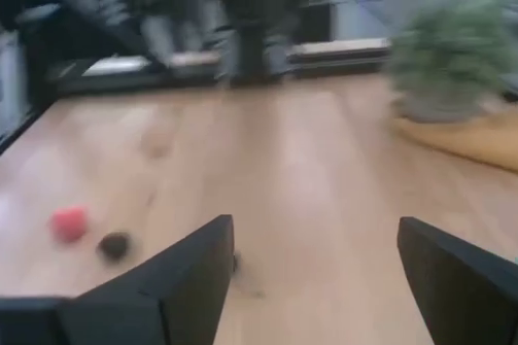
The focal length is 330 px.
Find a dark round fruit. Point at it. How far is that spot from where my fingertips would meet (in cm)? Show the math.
Where the fingertips would meet: pixel (315, 239), depth ≈ 10.9 cm
Dark round fruit: pixel (113, 246), depth ≈ 28.6 cm
Forward = object depth − fingertip depth = 28.6 − 10.9 = 17.7 cm
Right of the fingertips ≈ -15.7 cm
Down from the fingertips ≈ 3.7 cm
Distance = √(forward² + right² + down²) = √(17.7² + (-15.7)² + 3.7²) = 23.9 cm
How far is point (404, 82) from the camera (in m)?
0.382
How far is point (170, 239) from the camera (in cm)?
31.0
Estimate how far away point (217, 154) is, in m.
0.417
